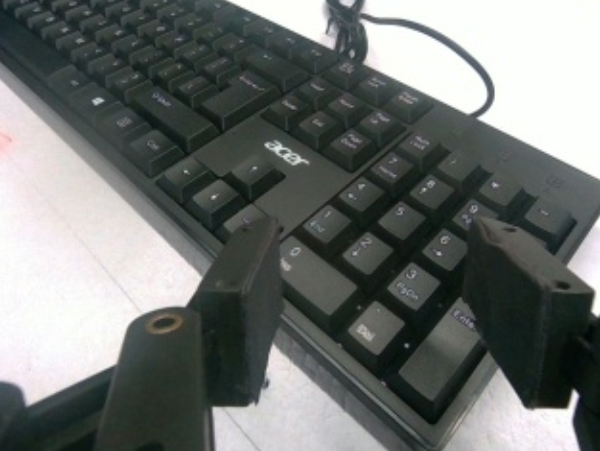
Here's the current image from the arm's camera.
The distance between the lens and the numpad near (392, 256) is 141 mm.
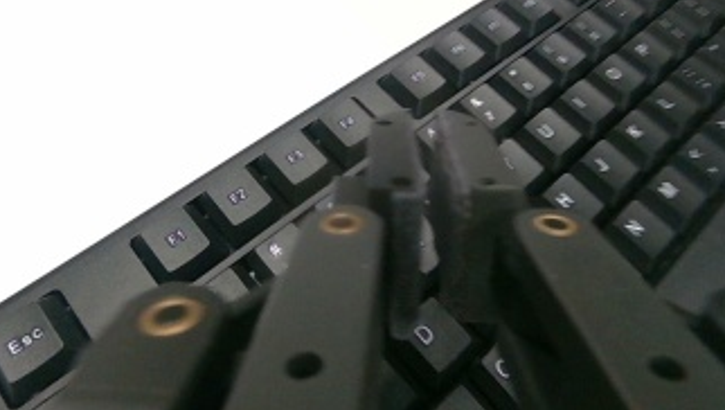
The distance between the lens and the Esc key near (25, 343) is 111 mm.
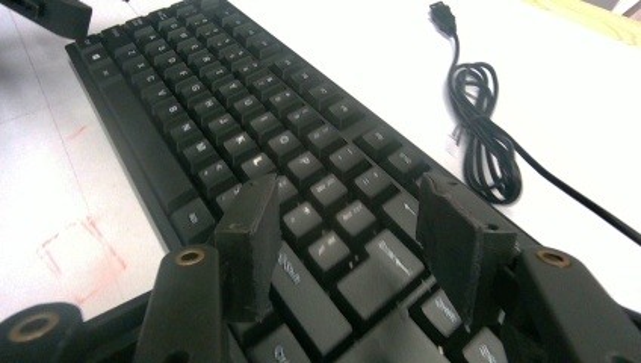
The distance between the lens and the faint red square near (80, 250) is 161 mm.
